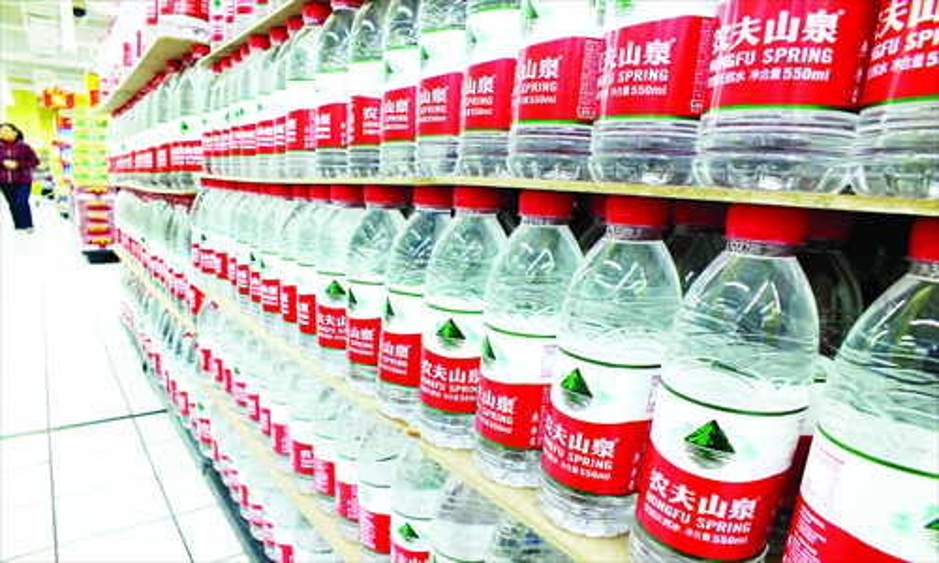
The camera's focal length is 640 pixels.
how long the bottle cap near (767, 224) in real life approx. 0.030 meters
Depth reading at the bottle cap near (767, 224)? approx. 0.237 meters
